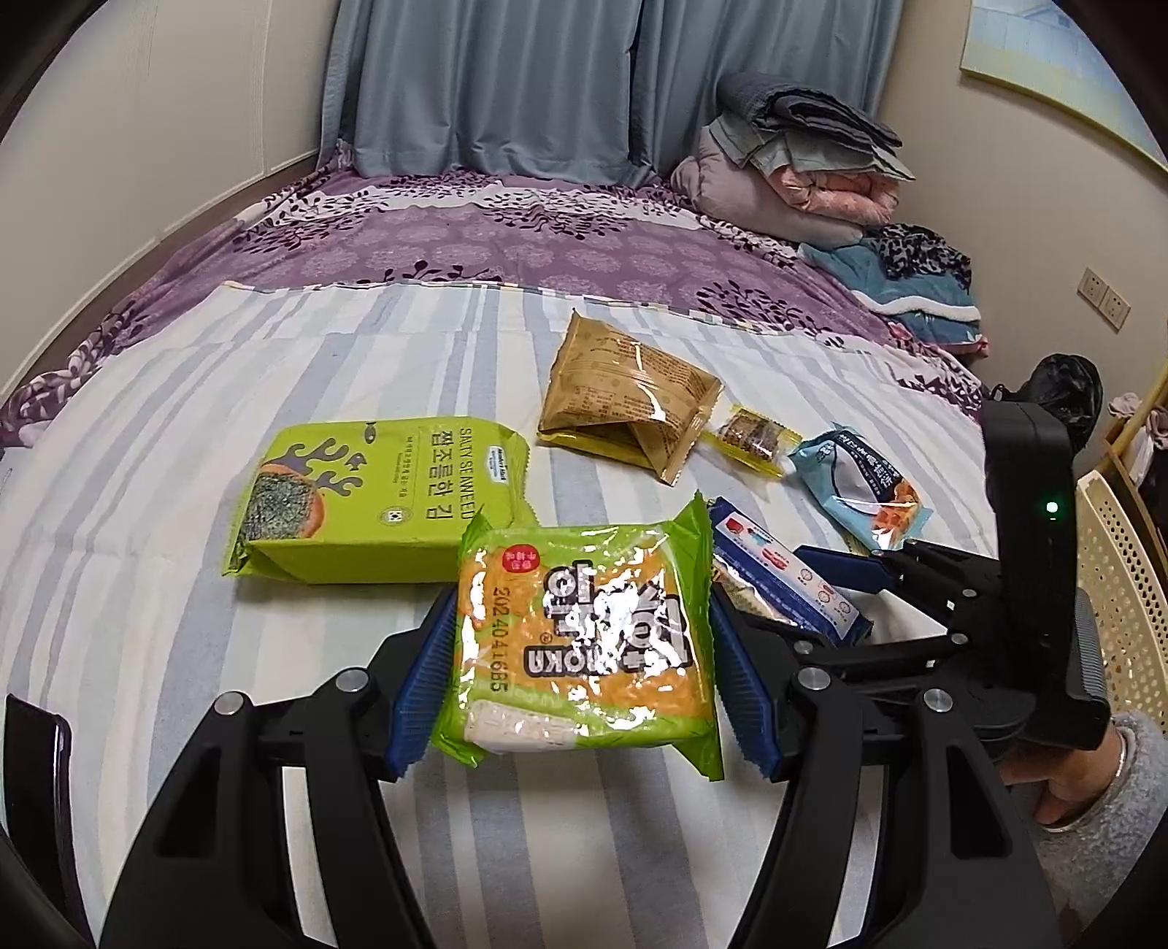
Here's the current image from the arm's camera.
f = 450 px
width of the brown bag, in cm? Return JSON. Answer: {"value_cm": 9.8}
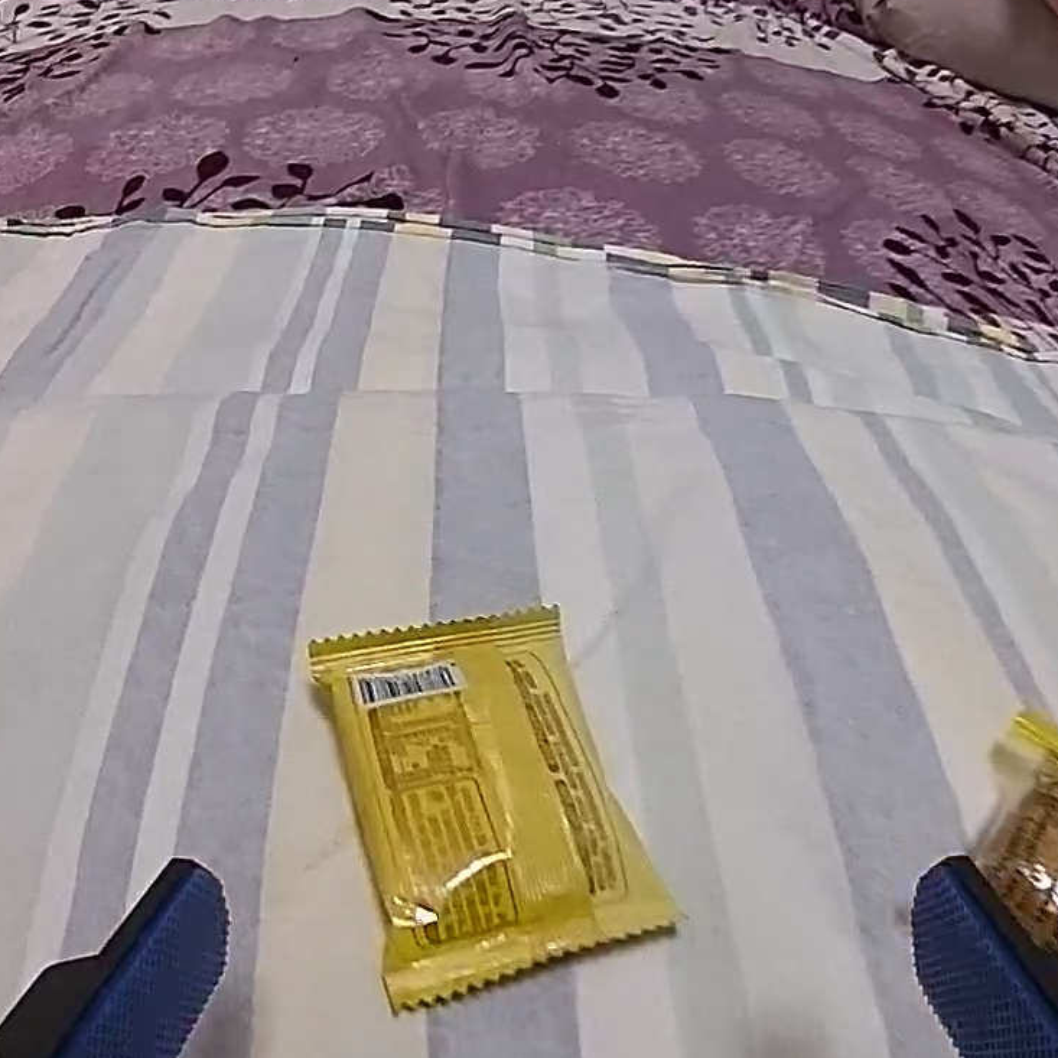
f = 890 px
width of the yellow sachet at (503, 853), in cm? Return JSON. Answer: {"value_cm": 4.7}
